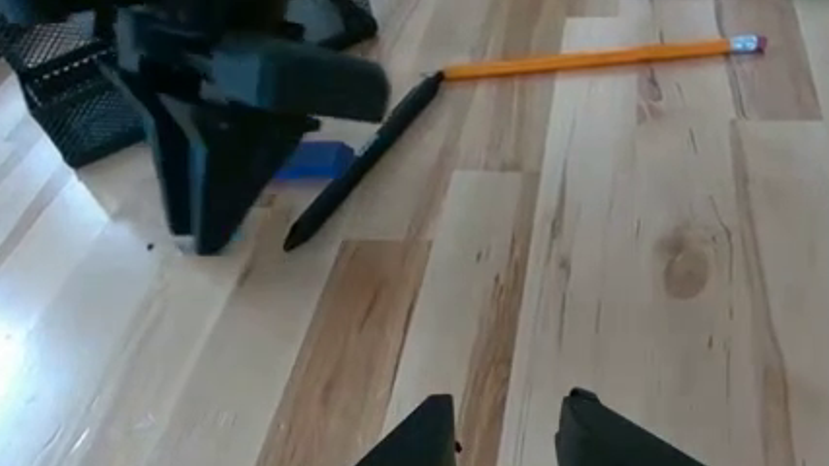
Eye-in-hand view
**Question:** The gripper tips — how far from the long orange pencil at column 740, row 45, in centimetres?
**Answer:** Approximately 31.3 centimetres

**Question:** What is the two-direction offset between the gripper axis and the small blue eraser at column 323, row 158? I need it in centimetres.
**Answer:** 8.0 centimetres to the left / 2.2 centimetres up

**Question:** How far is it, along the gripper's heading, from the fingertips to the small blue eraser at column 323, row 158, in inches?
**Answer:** Approximately 9.1 inches

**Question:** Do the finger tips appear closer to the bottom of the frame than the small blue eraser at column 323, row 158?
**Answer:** Yes

